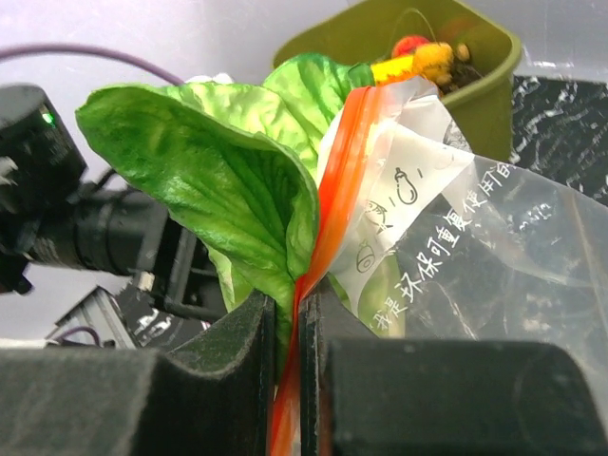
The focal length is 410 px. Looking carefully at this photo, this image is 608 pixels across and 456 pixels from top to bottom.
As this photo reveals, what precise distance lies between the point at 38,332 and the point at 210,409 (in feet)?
2.70

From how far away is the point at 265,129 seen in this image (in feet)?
0.42

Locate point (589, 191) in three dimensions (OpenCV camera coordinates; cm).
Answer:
(33.2, -4.3, 46.5)

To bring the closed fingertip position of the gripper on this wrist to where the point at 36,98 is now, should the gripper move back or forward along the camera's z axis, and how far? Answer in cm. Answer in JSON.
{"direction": "forward", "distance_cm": 7.6}

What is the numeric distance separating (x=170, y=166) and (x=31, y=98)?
0.577ft

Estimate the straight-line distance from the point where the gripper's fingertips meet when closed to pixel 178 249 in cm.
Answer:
11.9

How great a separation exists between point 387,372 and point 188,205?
82 millimetres

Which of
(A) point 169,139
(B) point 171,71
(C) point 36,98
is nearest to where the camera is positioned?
(A) point 169,139

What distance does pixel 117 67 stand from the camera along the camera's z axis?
0.65 m

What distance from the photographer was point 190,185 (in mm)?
105

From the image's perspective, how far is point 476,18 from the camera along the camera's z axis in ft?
1.67

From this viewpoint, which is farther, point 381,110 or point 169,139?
point 381,110

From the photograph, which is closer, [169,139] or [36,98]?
[169,139]

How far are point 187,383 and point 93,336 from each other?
29.08 inches

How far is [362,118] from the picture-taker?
0.12 m

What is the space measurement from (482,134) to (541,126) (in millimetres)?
179

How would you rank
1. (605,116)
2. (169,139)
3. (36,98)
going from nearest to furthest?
1. (169,139)
2. (36,98)
3. (605,116)

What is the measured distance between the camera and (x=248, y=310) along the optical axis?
10.5 cm

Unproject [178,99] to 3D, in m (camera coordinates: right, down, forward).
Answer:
(-0.029, -0.029, 0.095)

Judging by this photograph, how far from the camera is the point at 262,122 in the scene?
12.9cm

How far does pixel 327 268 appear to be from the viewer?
0.388ft

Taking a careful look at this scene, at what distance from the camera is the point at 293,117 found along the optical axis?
5.68 inches

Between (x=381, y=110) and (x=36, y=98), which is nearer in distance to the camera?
(x=381, y=110)

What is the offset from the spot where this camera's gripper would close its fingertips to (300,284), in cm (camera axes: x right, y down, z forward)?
(0.3, -0.3, -3.3)

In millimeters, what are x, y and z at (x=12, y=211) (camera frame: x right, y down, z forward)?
(-171, -10, 245)

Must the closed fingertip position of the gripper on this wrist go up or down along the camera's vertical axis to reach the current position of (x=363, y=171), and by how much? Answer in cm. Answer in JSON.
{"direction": "up", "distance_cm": 3.5}

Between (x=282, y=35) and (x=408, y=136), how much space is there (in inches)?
29.40
